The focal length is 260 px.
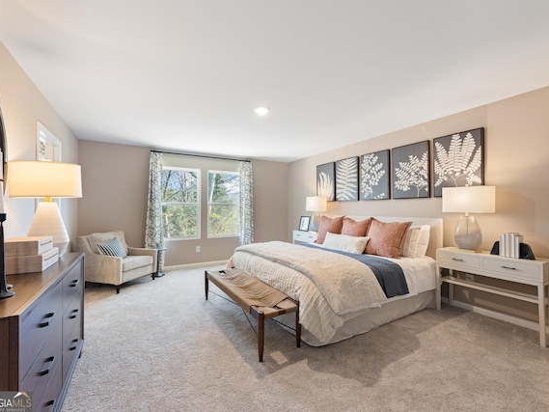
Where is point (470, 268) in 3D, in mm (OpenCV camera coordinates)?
(2087, 668, 2771)

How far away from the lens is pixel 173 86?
8.50 ft

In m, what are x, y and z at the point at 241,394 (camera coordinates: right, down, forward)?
(-0.22, 1.26, 1.77)

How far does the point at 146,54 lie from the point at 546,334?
4364 mm

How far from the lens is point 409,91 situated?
263cm

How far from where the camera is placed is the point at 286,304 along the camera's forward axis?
7.64 ft

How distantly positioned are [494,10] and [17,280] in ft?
10.2

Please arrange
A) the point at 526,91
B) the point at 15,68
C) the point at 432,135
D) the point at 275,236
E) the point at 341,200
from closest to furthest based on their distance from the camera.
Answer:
the point at 15,68, the point at 526,91, the point at 432,135, the point at 341,200, the point at 275,236

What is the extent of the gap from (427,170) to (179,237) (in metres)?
4.54

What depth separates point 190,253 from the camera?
5.43m

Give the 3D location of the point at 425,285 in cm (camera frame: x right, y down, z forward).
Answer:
(173, 91, 301)

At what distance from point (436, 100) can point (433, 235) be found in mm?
1663

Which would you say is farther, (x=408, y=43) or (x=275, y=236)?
(x=275, y=236)

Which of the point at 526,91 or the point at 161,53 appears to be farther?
the point at 526,91

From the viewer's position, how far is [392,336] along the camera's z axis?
2.53 m

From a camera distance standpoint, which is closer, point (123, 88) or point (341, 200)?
point (123, 88)

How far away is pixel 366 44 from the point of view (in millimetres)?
1910

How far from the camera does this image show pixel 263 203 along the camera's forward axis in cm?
623

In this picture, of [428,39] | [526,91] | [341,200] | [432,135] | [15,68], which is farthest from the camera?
[341,200]

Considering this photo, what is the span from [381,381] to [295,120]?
294cm

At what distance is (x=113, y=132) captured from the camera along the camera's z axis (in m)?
4.12

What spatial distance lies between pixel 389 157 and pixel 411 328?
2441 millimetres

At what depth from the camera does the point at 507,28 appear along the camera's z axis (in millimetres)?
1706
